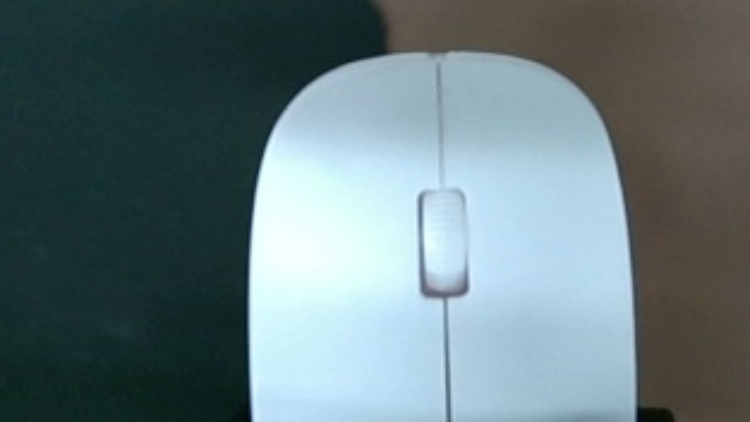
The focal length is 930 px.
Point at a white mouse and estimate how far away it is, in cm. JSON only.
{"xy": [442, 324], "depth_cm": 14.0}
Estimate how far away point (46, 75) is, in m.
0.213
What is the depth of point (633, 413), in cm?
14.0
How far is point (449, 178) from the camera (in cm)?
14.4
